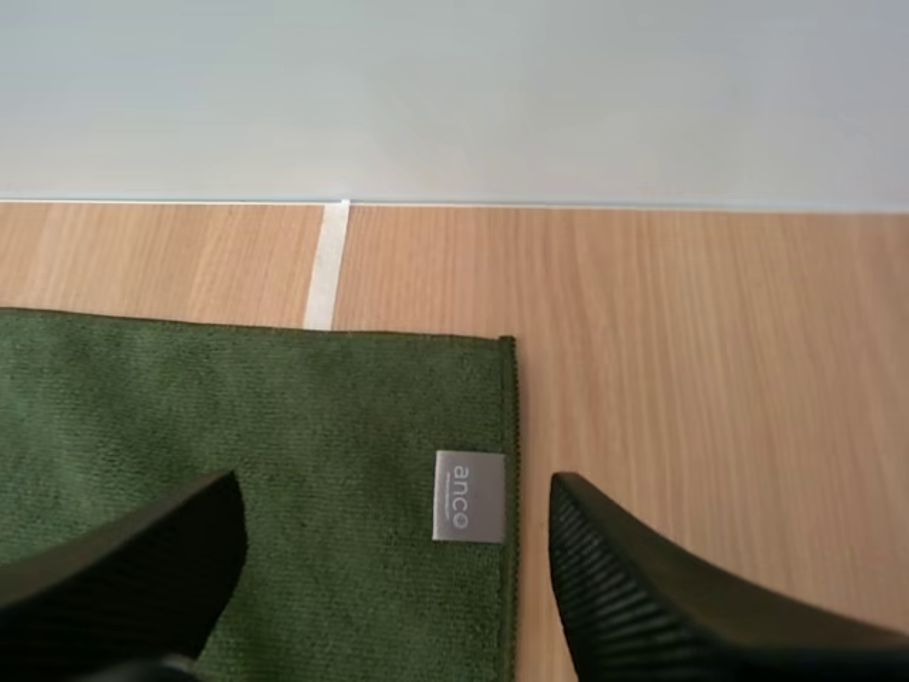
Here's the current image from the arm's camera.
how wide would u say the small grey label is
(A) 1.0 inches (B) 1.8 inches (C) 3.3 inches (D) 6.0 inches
A

